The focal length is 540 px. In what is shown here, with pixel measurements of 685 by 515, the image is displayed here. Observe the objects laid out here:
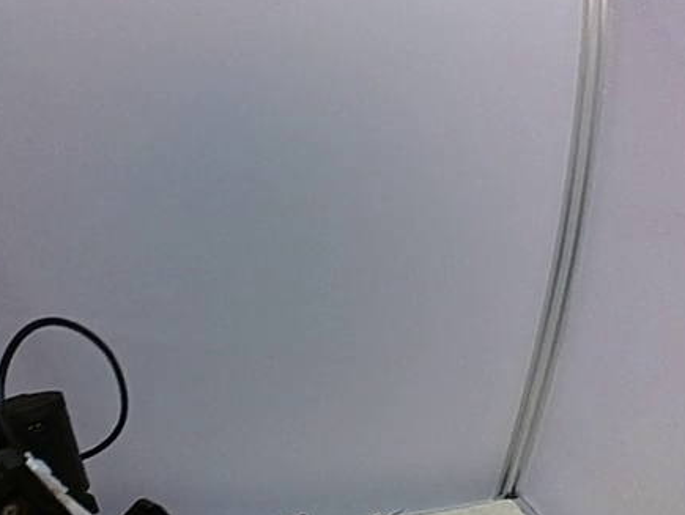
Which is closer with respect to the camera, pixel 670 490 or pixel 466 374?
pixel 670 490

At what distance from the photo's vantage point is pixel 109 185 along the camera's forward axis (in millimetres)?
594

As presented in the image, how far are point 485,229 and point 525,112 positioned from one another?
18.0 centimetres

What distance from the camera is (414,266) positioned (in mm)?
730

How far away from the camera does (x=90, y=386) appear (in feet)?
2.09

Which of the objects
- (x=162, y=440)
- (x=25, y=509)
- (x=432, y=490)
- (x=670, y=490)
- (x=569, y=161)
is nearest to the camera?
(x=25, y=509)

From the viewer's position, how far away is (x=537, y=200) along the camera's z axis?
0.76m

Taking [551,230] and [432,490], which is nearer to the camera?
[551,230]

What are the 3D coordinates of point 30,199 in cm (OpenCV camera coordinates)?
(-37.4, -7.1, 56.9)

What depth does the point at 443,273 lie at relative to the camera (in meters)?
0.74

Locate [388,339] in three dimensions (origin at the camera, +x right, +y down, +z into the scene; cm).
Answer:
(6.4, 11.4, 74.3)

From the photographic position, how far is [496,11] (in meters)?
0.68

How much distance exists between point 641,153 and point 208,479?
0.76 meters

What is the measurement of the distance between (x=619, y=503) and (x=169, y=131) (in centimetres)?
76.4

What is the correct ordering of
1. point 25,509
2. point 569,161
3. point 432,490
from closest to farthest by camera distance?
point 25,509 < point 569,161 < point 432,490

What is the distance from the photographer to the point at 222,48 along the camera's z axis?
597 millimetres

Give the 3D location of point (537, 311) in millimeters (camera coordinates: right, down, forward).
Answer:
(308, 84, 808)

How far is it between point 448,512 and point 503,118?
23.80 inches

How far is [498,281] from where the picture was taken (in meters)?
0.77

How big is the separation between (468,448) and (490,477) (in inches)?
3.71

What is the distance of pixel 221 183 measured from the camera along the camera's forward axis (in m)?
0.63

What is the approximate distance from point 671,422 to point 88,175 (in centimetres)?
77.2

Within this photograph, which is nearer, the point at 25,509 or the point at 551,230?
the point at 25,509
